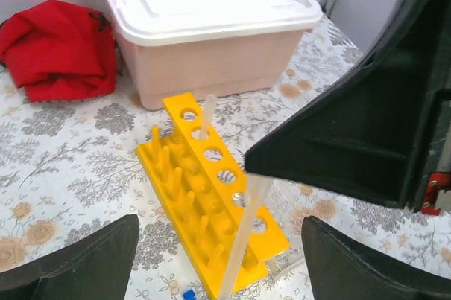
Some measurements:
Is the lid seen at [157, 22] situated to the left of the gripper?
yep
Hey, can you tell me whether the gripper is to the left of the floral-print table cover seen at [27, 175]?
nope
in the photo, does the floral-print table cover seen at [27, 175] have to go down or up to get to the lid?
up
